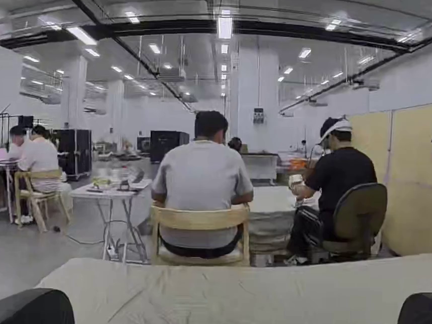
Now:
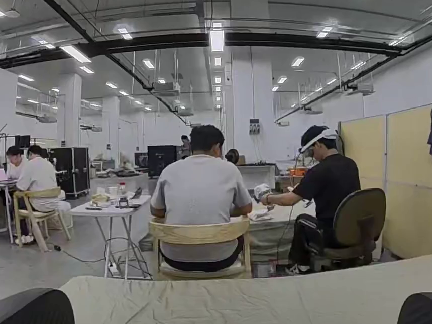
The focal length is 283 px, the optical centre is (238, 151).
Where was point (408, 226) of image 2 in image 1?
[408, 223]
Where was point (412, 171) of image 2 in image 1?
[415, 169]
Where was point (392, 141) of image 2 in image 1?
[396, 137]
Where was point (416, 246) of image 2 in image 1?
[415, 244]
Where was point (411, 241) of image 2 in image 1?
[410, 239]
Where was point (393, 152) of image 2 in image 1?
[396, 149]
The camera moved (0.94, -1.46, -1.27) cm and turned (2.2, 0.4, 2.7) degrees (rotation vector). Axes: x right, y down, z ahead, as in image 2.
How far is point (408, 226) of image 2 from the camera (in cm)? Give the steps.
Same point in image 1: (408, 223)
Lens distortion: too large to triangulate
Depth by eye ≈ 217.4 cm
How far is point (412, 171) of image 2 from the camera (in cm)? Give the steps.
Same point in image 1: (415, 169)
Lens distortion: too large to triangulate
Depth by eye ≈ 217.2 cm
